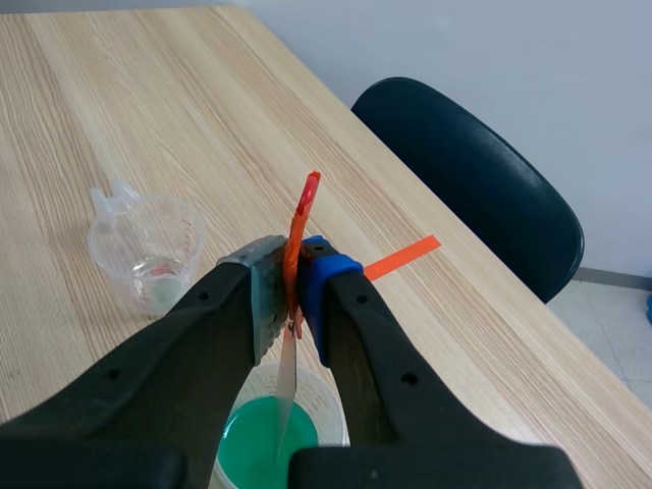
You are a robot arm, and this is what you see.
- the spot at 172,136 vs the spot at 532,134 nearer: The spot at 172,136
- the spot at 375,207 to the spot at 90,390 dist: 50.5 centimeters
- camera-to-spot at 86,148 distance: 49.2 centimeters
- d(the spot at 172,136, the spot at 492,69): 74.6 centimeters
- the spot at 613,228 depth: 135.1 centimeters
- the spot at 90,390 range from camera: 6.0 centimeters
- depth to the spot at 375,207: 55.0 centimeters
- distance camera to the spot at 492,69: 91.8 centimeters
